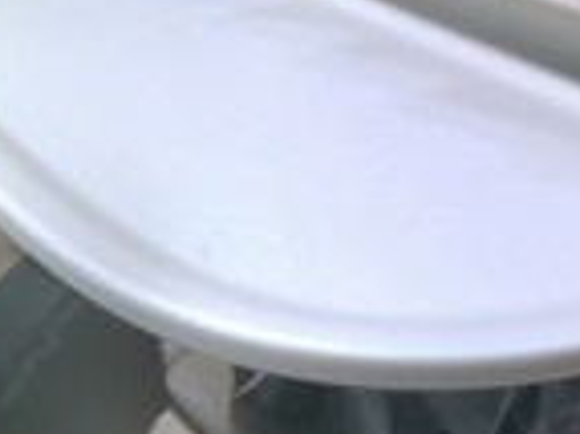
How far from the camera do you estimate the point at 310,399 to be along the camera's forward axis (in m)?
0.15

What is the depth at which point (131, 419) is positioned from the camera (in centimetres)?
9.2

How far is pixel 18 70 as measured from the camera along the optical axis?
0.15 meters

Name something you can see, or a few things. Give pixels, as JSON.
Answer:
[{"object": "cream lid", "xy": [306, 152]}]

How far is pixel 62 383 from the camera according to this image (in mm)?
78

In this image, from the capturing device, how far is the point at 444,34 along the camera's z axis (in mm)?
158

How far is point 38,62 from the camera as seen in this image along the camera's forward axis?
0.15 m

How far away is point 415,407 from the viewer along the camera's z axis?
5.64 inches
